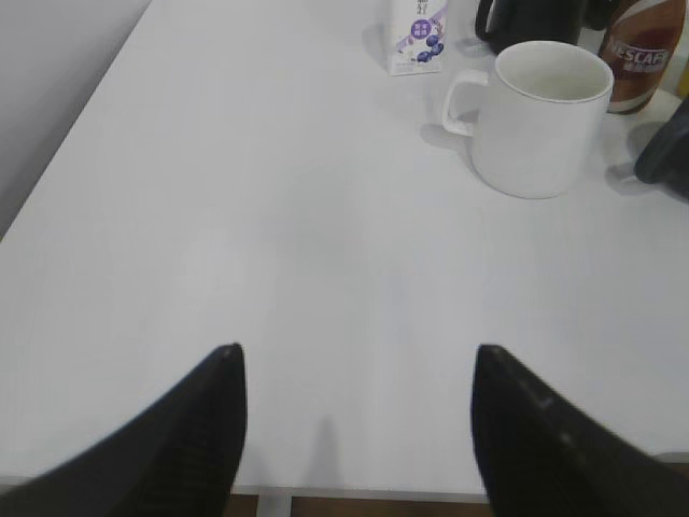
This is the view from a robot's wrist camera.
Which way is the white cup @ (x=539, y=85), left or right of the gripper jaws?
right
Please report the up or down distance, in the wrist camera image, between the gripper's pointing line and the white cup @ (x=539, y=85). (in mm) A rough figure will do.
39 millimeters up
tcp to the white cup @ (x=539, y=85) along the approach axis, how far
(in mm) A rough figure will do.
335 millimeters
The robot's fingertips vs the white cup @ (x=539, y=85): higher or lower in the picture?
lower
